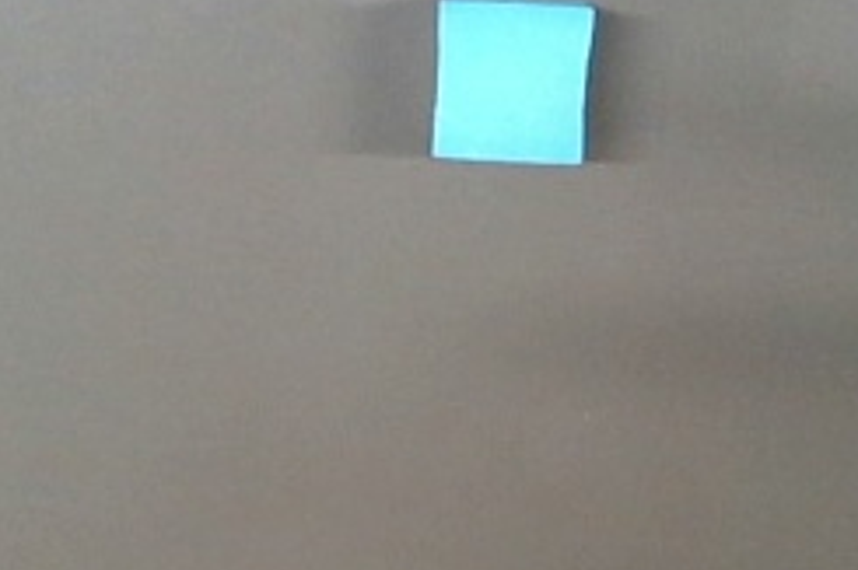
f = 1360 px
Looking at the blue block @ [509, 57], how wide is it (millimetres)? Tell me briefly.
Side to side, the width of the blue block @ [509, 57] is about 57 millimetres.
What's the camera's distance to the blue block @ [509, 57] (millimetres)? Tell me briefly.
The blue block @ [509, 57] appears at a camera distance of 527 millimetres.
